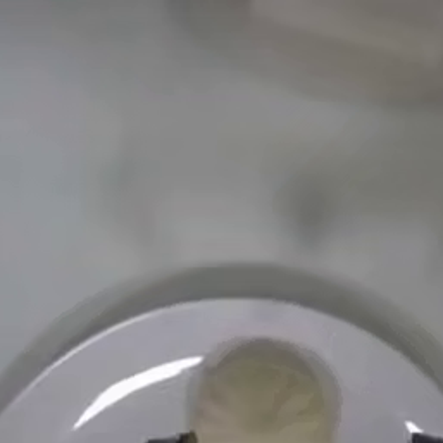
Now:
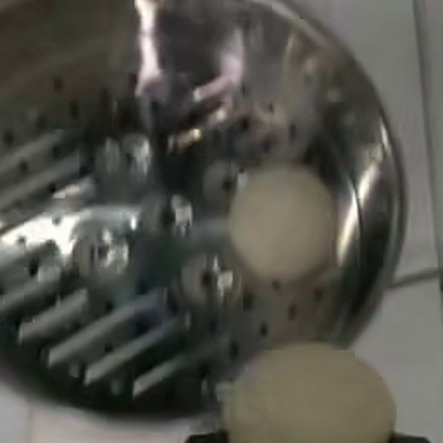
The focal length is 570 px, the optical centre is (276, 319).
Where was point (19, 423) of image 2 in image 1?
[173, 80]
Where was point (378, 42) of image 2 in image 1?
out of view
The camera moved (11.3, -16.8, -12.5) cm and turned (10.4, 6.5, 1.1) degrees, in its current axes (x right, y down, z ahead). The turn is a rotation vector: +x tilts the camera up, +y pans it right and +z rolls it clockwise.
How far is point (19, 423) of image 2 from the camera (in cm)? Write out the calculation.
Match in image 1: (173, 80)
Lens distortion: small
Without the rotation = (173, 80) rotated by (-10.4, -6.5, -1.1) degrees = (109, 192)
Parallax in y = 192 - 423 = -231 px
Pixels from centre = 192 - 319 = -127 px
Depth = (focal length · move down - pixels from centre · move ahead) / parallax = (570 · (-16.8) - (-127) · (-12.5)) / (-231) = (-9576 - 1587.5) / (-231) = -11163.5 / (-231) = 48.3 cm
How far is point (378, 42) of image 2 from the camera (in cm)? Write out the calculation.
Match in image 1: out of view, so can't triangulate
Estimated depth ≈ 68.1 cm
